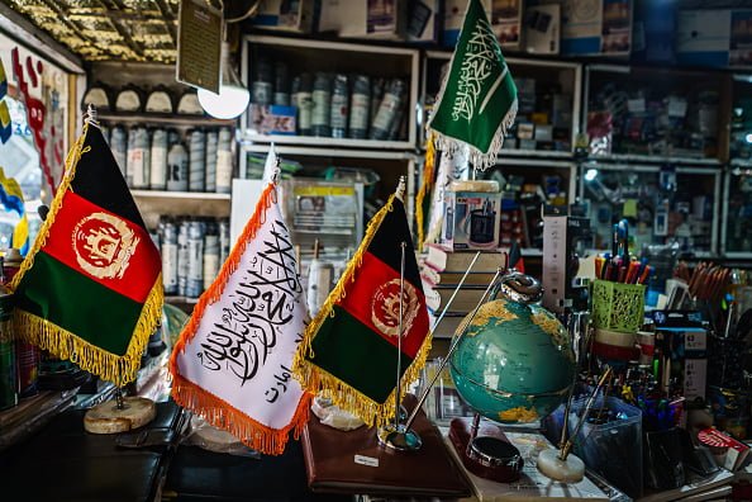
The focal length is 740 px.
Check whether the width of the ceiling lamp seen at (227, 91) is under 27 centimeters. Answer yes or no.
Yes

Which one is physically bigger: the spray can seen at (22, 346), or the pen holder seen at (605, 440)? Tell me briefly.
It's the spray can.

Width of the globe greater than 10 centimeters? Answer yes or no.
Yes

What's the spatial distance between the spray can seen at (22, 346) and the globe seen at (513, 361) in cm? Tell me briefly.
Somewhere around 69.0 centimeters.

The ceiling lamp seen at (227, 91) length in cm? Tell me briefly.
Around 20.5 centimeters, longest side.

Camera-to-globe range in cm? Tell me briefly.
It's 100.1 centimeters away.

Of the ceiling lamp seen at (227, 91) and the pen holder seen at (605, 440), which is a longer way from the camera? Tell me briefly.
It would be the ceiling lamp.

